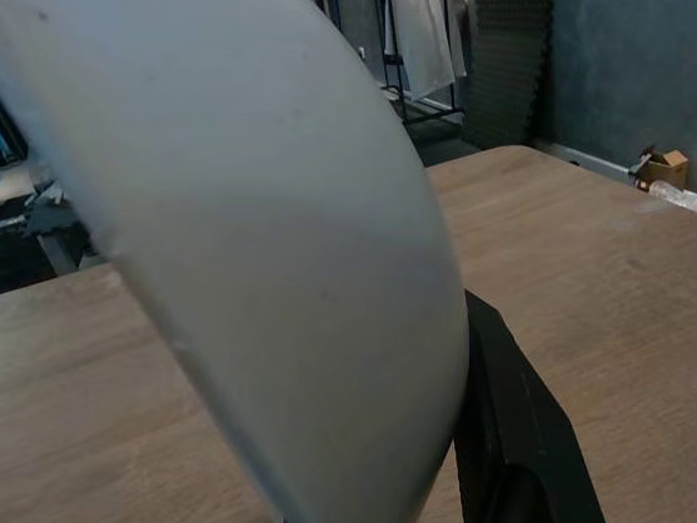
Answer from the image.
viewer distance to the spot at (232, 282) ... 0.061 m
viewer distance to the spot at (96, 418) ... 0.324 m
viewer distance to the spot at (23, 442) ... 0.317 m
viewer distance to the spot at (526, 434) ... 0.067 m
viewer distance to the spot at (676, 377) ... 0.271 m
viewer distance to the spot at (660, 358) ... 0.284 m
